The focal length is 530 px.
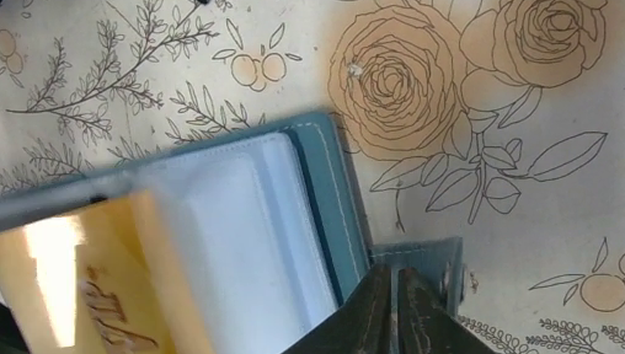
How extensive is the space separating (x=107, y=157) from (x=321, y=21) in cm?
9.8

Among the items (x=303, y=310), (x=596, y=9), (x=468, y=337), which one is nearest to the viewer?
(x=468, y=337)

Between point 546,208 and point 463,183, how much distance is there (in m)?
0.023

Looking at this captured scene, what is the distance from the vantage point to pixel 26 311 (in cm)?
18.7

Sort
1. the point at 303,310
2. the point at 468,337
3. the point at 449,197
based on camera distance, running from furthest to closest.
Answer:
the point at 303,310 → the point at 449,197 → the point at 468,337

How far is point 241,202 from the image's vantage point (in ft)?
0.537

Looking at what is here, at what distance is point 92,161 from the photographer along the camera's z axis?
0.207 metres

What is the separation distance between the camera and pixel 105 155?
20.3 cm

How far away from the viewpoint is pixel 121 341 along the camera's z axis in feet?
0.595

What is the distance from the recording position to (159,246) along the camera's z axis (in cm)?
17.9

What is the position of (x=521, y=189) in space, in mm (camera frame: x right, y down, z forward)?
(54, 3, 131)

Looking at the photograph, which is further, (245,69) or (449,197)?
(245,69)

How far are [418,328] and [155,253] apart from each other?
0.361ft

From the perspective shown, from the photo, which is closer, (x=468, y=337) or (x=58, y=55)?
(x=468, y=337)

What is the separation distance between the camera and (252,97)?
6.56 inches

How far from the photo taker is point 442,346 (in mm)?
84

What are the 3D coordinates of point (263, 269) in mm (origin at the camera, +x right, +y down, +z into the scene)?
(-14, 28, 164)

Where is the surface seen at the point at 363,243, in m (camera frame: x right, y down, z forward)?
(0.015, 0.020, 0.155)

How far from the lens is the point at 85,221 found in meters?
0.179

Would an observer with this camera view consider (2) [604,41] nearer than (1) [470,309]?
Yes

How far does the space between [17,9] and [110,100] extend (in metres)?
0.050

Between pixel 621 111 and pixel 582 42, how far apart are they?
1.9 cm

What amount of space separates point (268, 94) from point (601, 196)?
0.319 ft
